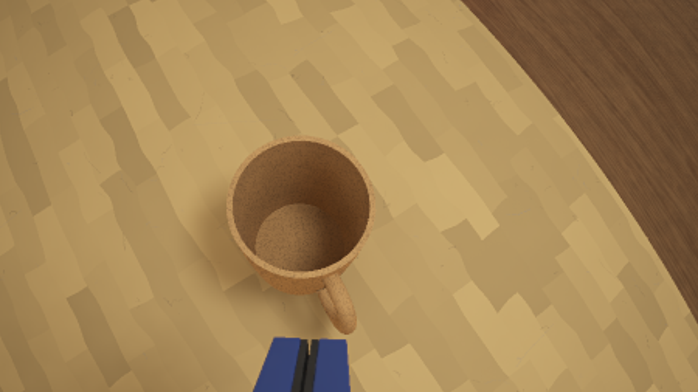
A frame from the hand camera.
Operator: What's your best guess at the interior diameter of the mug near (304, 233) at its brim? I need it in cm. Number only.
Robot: 7.2
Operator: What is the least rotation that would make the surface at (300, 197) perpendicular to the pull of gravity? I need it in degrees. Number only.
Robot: 85
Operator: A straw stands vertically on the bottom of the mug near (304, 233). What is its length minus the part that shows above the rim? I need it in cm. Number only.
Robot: 10.2
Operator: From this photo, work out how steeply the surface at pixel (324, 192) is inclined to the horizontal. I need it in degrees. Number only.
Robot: 87
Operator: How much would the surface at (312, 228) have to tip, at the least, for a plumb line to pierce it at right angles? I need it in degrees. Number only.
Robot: 0
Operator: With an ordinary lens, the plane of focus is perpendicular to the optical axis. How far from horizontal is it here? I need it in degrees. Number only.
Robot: 20
